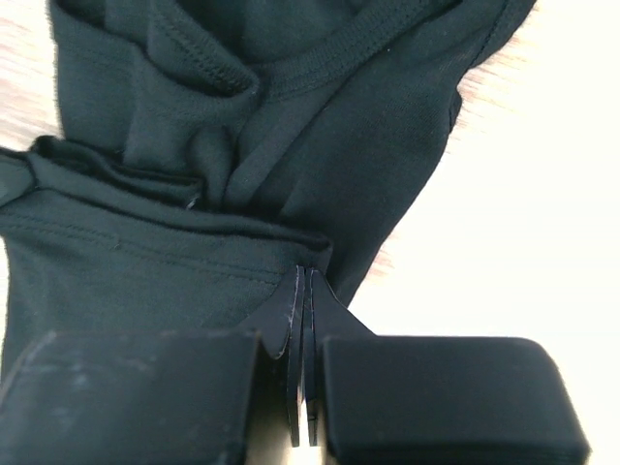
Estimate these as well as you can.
How much distance lies between the surface at <95, 387> and the surface at <282, 108>, point to point? Reply in plain English. Measured point to point, the surface at <95, 387> and the surface at <282, 108> are 12.8 cm apart.
How far away does the surface at <407, 331> sit from the point where this was shot? Reply in plain English. The surface at <407, 331> sits 17.9 cm from the camera.
The surface at <433, 295> — depth? Reply in plain English. The surface at <433, 295> has a depth from the camera of 17.2 cm.
Camera-wise, the surface at <282, 108> or the surface at <38, 189>, which is closer? Reply in plain English. When the surface at <282, 108> and the surface at <38, 189> are compared by distance to the camera, the closer is the surface at <282, 108>.
How far is the surface at <38, 189> to the surface at <433, 295>? Reply in plain English. Measured in 3D, the distance from the surface at <38, 189> to the surface at <433, 295> is 18.3 cm.
What's the range from the camera to the surface at <117, 27>? Reply in plain English. The distance from the camera to the surface at <117, 27> comes out to 14.8 cm.
